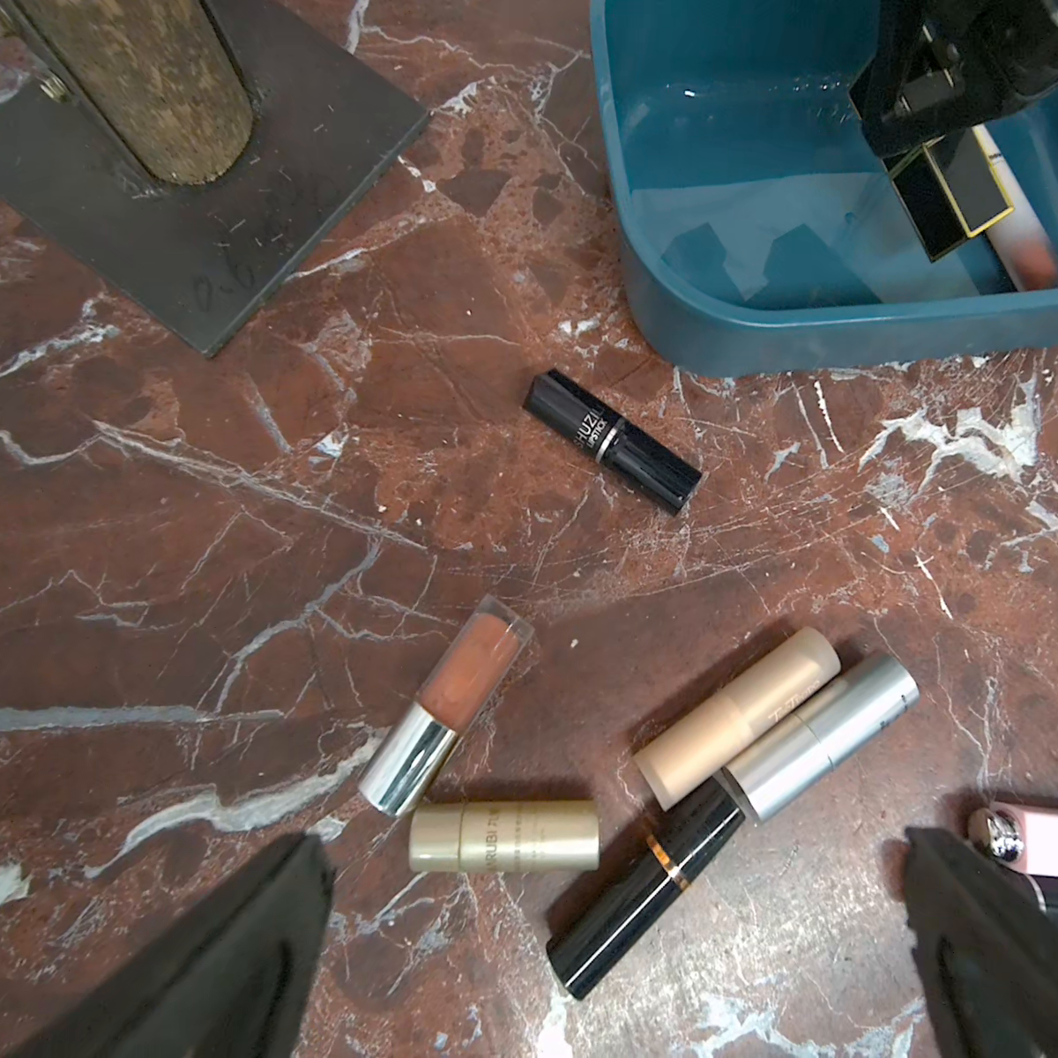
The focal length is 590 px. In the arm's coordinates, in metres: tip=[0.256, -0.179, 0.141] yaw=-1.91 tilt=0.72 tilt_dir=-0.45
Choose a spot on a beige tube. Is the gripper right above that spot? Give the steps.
Beige tube: at (770, 689)
Going straight down, the gripper lands at: (579, 760)
Offset right in the image ≈ 0.069 m
Offset up in the image ≈ 0.024 m
Image right, in the arm's axes = (cos(yaw), sin(yaw)) = (cos(-1.91), sin(-1.91)) = (-0.333, -0.943)
Image up, in the arm's axes = (-sin(yaw), cos(yaw)) = (0.943, -0.333)
Move = offset right × image right + offset up × image up = 0.069 × (-0.333, -0.943) + 0.024 × (0.943, -0.333) = (0.000, -0.073) m
Goal = tip + move = (0.256, -0.179) + (0.000, -0.073) = (0.256, -0.252) m
Length of the move = √(0.000² + (-0.073)²) = 0.073 m
Lined up (within 0.02 m)? 0.073 ≥ 0.02, so no
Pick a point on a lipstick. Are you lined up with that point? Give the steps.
Lipstick: at (558, 402)
Going straight down, the gripper lands at: (579, 760)
Offset right in the image ≈ -0.010 m
Offset up in the image ≈ 0.127 m
Image right, in the arm's axes = (cos(yaw), sin(yaw)) = (cos(-1.91), sin(-1.91)) = (-0.333, -0.943)
Image up, in the arm's axes = (-sin(yaw), cos(yaw)) = (0.943, -0.333)
Move = offset right × image right + offset up × image up = -0.010 × (-0.333, -0.943) + 0.127 × (0.943, -0.333) = (0.123, -0.033) m
Goal = tip + move = (0.256, -0.179) + (0.123, -0.033) = (0.379, -0.212) m
Length of the move = √(0.123² + (-0.033)²) = 0.127 m
Lined up (within 0.02 m)? 0.127 ≥ 0.02, so no
